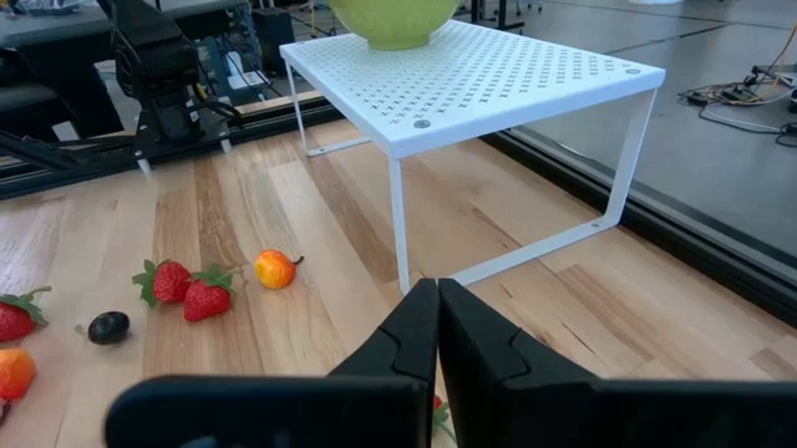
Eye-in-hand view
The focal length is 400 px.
Q: With x increasing rightward, is the step dx from the strawberry seen at (x=20, y=312) to the image centre positive?
A: yes
Q: Drawing a vertical divider line midway between the small orange fruit seen at (x=275, y=268) and the strawberry seen at (x=20, y=312), which side of it is the strawberry seen at (x=20, y=312) on, right or left?
A: left
Q: After a horizontal flip of this frame, like a selfie preview, where would the small orange fruit seen at (x=275, y=268) appear: right or left?
A: right
